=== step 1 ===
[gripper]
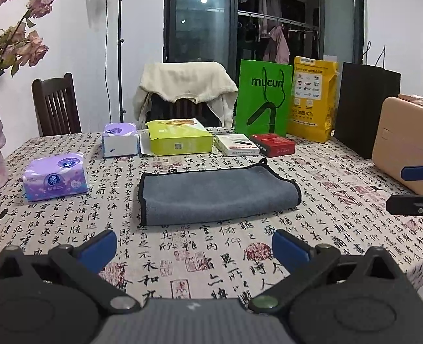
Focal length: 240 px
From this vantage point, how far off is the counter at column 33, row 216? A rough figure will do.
I'd say 360 millimetres.
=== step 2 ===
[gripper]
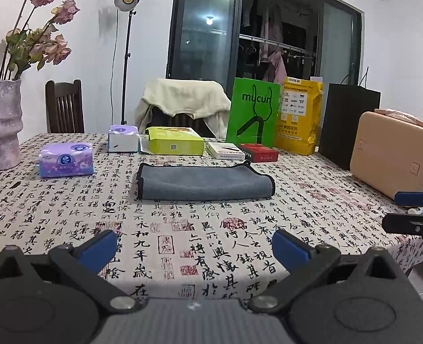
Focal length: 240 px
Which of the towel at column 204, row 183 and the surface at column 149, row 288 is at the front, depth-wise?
the surface at column 149, row 288
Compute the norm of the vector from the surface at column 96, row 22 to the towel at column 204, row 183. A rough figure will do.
Around 1704 millimetres.
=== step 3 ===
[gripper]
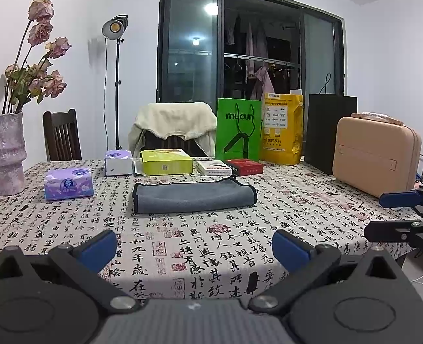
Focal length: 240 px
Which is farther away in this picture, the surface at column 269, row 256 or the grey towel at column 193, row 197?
Probably the grey towel at column 193, row 197.
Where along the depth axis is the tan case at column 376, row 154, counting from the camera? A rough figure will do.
I'd say 619 millimetres.
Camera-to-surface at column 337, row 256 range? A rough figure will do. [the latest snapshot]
About 85 millimetres.
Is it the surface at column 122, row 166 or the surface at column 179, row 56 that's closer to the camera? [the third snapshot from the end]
That would be the surface at column 122, row 166.
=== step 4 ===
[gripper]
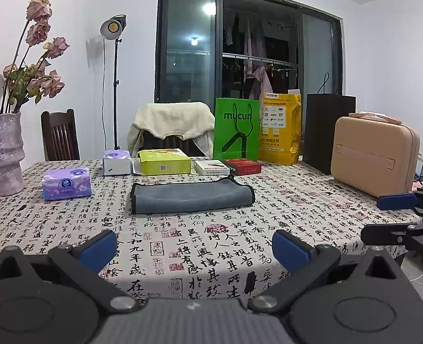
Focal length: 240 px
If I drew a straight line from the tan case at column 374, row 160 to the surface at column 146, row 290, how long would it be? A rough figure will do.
My estimate is 700 millimetres.
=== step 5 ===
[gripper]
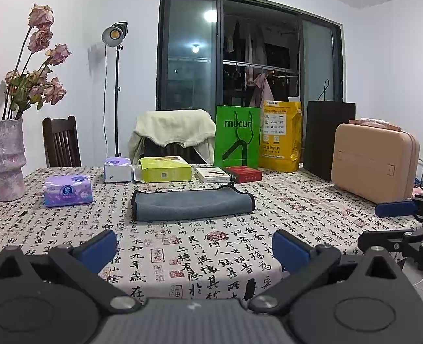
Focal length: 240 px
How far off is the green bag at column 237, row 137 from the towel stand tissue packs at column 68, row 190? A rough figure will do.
Looks like 672 millimetres.
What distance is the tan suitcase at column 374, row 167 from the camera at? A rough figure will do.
About 626 millimetres from the camera.
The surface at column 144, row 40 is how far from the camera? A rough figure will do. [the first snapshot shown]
Close to 1764 millimetres.
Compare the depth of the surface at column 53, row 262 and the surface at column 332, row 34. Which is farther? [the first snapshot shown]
The surface at column 332, row 34 lies farther out.
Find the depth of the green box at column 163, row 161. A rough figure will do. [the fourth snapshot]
Around 802 millimetres.
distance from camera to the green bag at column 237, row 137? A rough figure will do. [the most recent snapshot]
The depth is 985 millimetres.
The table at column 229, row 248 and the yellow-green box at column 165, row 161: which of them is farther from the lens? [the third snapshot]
The farther one is the yellow-green box.
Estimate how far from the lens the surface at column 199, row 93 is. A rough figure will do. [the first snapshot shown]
The depth is 1547 millimetres.
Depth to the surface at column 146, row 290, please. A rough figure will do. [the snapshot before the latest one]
Somewhere near 319 millimetres.
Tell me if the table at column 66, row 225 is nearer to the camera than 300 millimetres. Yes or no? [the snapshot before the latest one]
no
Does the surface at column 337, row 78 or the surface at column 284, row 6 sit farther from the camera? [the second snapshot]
The surface at column 284, row 6 is the more distant one.
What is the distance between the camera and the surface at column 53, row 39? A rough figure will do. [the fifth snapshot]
I'd say 937 millimetres.
